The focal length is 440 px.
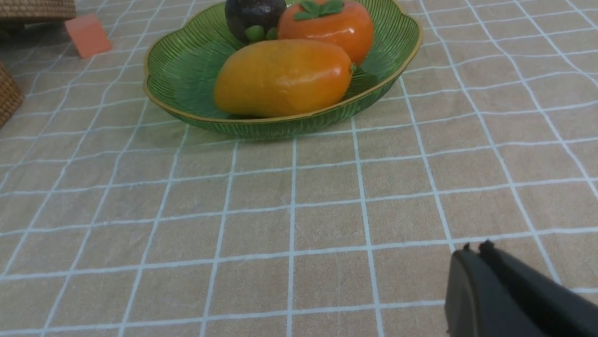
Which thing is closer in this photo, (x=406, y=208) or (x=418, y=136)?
(x=406, y=208)

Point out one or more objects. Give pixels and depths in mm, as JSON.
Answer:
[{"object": "plate", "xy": [178, 84], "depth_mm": 414}]

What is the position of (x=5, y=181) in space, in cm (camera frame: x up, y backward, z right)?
(-1.1, -36.5, -23.9)

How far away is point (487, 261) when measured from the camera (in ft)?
0.29

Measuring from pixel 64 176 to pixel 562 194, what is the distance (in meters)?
0.36

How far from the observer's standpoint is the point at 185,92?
1.360ft

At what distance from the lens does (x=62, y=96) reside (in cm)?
46.0

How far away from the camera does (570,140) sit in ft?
1.01

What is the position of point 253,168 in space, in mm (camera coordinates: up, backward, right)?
(0, -335, -34)

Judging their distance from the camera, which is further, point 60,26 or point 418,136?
point 60,26

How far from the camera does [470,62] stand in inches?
15.76

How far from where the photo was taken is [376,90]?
0.32 metres

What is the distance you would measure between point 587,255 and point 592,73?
0.19m

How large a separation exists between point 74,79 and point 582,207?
48.3 cm

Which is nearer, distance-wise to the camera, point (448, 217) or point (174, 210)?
point (448, 217)

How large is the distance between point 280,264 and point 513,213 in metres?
0.14

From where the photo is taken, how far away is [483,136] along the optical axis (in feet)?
1.06

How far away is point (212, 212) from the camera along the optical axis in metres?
0.31
